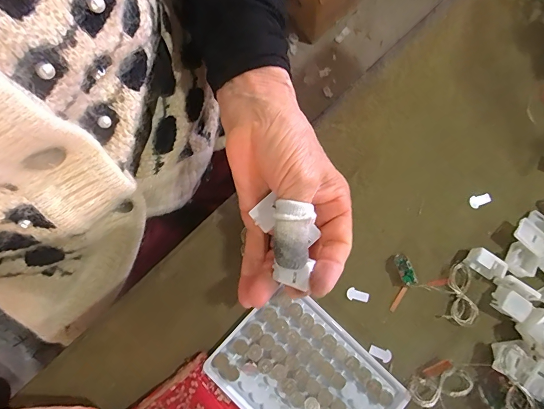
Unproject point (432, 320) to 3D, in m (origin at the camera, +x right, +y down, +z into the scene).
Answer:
(0.126, 0.091, 0.282)

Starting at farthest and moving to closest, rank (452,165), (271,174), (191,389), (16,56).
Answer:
(452,165)
(191,389)
(271,174)
(16,56)

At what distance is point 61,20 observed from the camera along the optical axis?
161mm

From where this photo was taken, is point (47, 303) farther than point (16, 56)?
Yes

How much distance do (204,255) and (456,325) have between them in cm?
20.5

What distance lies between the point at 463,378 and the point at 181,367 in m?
0.212

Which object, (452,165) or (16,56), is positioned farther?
(452,165)

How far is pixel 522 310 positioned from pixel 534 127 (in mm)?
152

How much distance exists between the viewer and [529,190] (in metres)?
0.299

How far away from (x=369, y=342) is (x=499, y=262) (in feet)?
0.380

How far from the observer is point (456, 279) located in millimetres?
284

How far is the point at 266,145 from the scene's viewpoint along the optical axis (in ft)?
0.751

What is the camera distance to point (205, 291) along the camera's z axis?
0.283 m

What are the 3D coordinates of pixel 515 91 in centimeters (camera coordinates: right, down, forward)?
(20.4, -9.5, 30.2)

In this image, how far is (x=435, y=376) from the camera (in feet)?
0.886

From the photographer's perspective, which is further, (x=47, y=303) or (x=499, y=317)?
(x=47, y=303)

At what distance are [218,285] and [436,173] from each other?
20.0 centimetres

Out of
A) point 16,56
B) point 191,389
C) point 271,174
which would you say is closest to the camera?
point 16,56

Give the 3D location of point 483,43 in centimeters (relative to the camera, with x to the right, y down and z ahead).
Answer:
(18.1, -13.7, 30.8)

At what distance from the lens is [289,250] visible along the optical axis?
0.728ft

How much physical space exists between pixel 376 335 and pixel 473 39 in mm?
262

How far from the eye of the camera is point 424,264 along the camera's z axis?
29.0cm

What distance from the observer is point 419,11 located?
1073mm
